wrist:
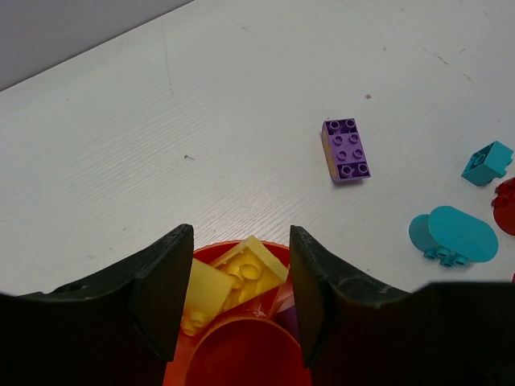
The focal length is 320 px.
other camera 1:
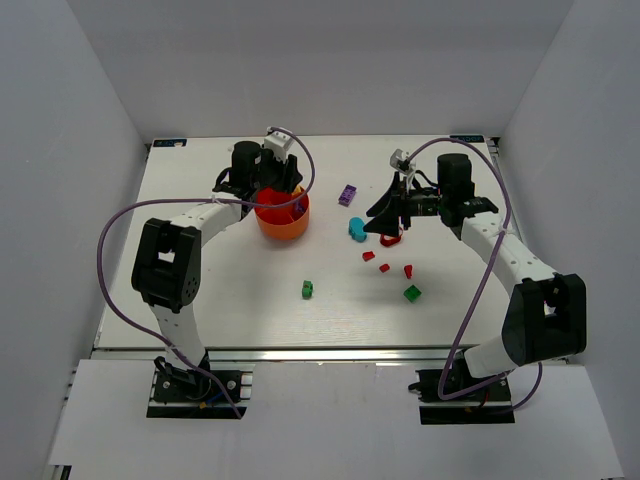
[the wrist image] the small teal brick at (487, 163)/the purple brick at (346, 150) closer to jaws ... The purple brick.
